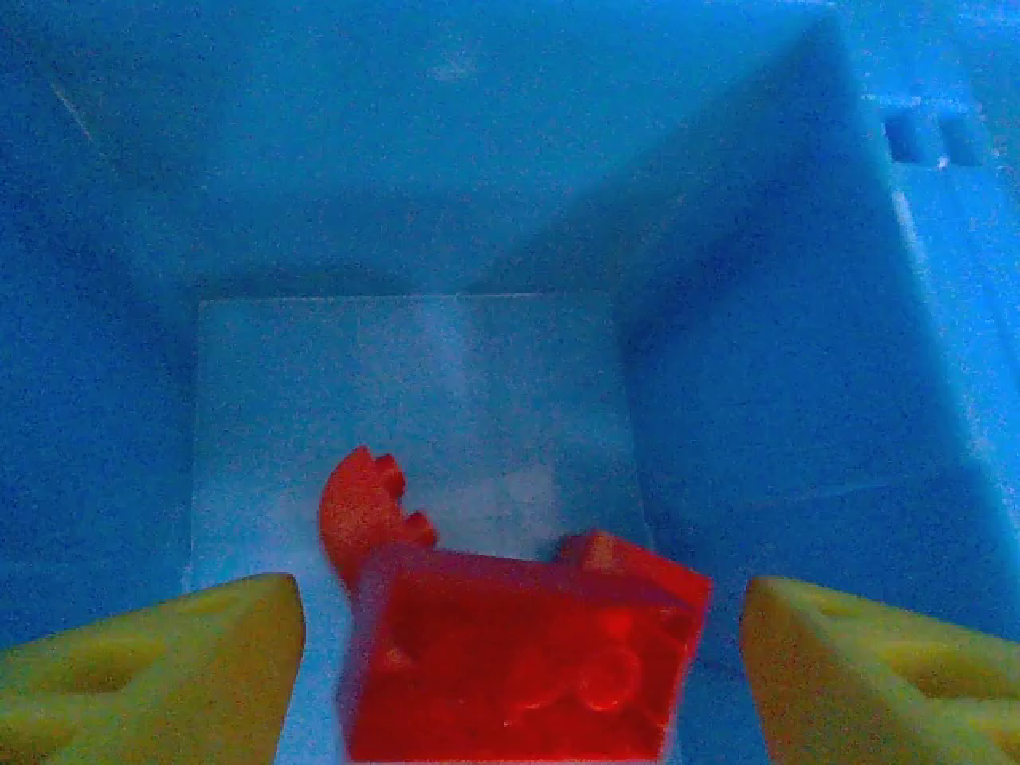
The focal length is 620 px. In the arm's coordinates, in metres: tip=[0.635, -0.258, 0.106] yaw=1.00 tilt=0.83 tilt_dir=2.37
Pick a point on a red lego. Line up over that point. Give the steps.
Red lego: at (437, 649)
Going straight down, the gripper lands at: (455, 605)
Gap right in the picture ~ -0.011 m
Gap up in the picture ~ -0.006 m
Picture right, in the arm's axes = (cos(yaw), sin(yaw)) = (cos(1.00), sin(1.00)) = (0.540, 0.841)
Picture up, in the arm's axes = (-sin(yaw), cos(yaw)) = (-0.841, 0.540)
Move = gap right * picture right + gap up * picture up = -0.011 * (0.540, 0.841) + (-0.006) * (-0.841, 0.540) = (-0.001, -0.012) m
New position = tip + move = (0.635, -0.258) + (-0.001, -0.012) = (0.634, -0.270) m
Length of the move = sqrt((-0.001)**2 + (-0.012)**2) = 0.012 m
Lined up before moving (within 0.02 m)? 0.012 < 0.02, so yes
